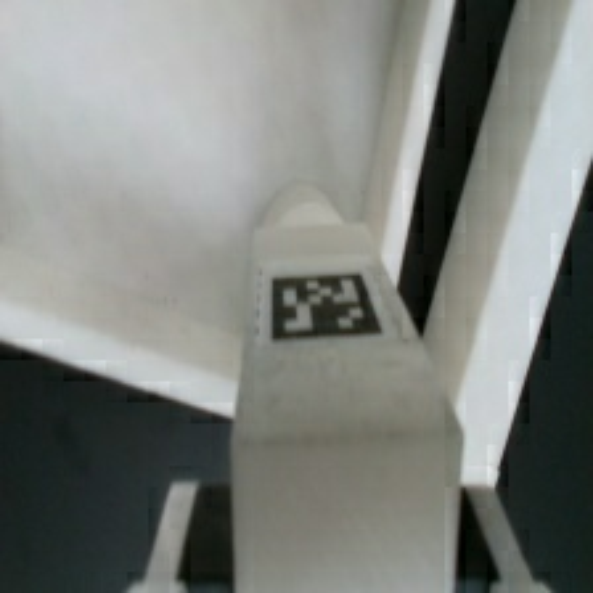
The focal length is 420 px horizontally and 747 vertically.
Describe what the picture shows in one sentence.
A pale gripper with a black-and-white square marker on it reaches over a white, flat-sided object with raised edges, against a dark background.
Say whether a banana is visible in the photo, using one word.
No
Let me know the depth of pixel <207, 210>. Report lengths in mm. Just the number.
145
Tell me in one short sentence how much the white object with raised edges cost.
I can't tell its price from the photo.
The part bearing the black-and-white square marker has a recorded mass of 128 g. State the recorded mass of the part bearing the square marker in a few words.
128 g
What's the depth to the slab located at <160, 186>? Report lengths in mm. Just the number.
142
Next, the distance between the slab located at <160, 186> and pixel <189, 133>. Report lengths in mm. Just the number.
14
